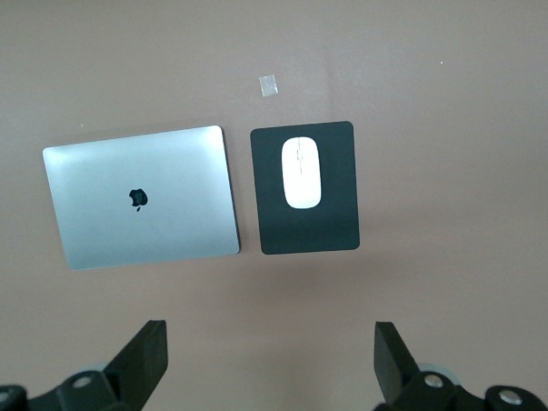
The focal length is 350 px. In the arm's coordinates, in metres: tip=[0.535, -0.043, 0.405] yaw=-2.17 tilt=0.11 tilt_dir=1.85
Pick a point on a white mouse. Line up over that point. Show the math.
White mouse: pixel (300, 155)
Spot straight below the gripper: (305, 190)
Error right in the picture ≈ -0.008 m
Error up in the picture ≈ 0.055 m
Picture right, in the arm's axes = (cos(yaw), sin(yaw)) = (cos(-2.17), sin(-2.17)) = (-0.564, -0.826)
Picture up, in the arm's axes = (-sin(yaw), cos(yaw)) = (0.826, -0.564)
Move = error right × picture right + error up × picture up = -0.008 × (-0.564, -0.826) + 0.055 × (0.826, -0.564) = (0.050, -0.024) m
Goal = tip + move = (0.535, -0.043) + (0.050, -0.024) = (0.585, -0.067) m
Length of the move = √(0.050² + (-0.024)²) = 0.055 m
Lined up before moving (within 0.02 m)? 0.055 ≥ 0.02, so no
